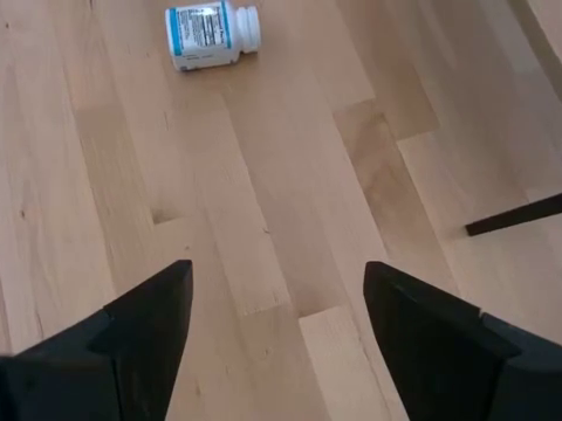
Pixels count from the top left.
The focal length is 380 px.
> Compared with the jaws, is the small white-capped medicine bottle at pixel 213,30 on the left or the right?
Pretty sure it's left.
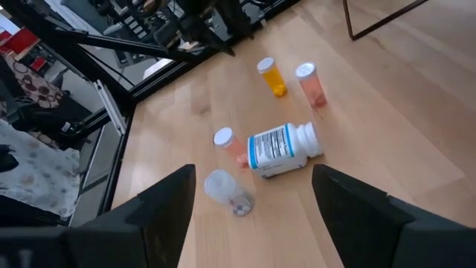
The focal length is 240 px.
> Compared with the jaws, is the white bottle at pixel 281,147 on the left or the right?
Pretty sure it's right.
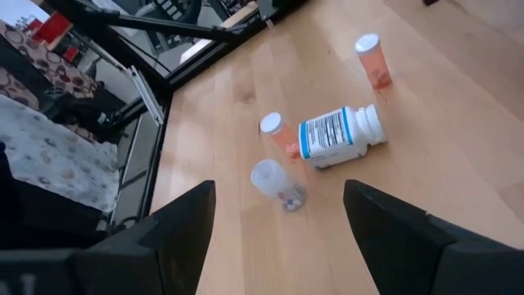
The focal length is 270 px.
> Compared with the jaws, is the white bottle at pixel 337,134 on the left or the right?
Pretty sure it's right.
